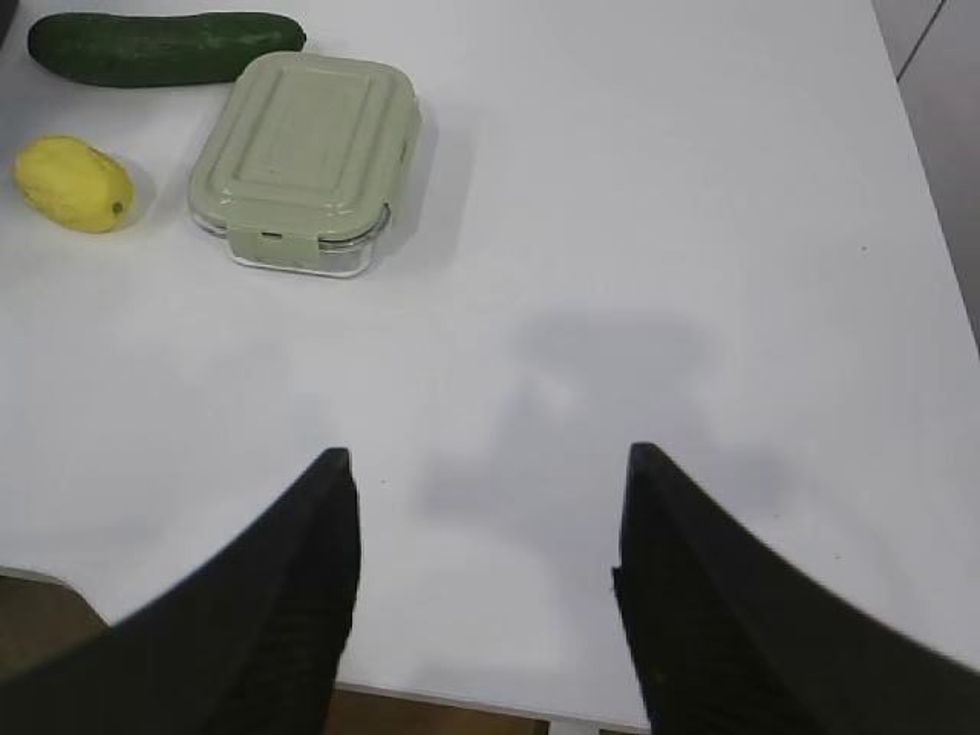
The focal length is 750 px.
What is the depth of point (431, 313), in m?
0.42
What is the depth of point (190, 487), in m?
0.35
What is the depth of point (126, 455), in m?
0.36
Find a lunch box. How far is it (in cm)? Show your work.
Pixel: (308, 160)
Edges: (205, 143), (408, 183)
Apparent size = √((408 - 205)² + (183 - 143)²) = 207 px
Physical size ≈ 10.9 cm
Distance from the camera = focal length × physical size / apparent size = 750 × 10.9 / 207 = 39.5 cm
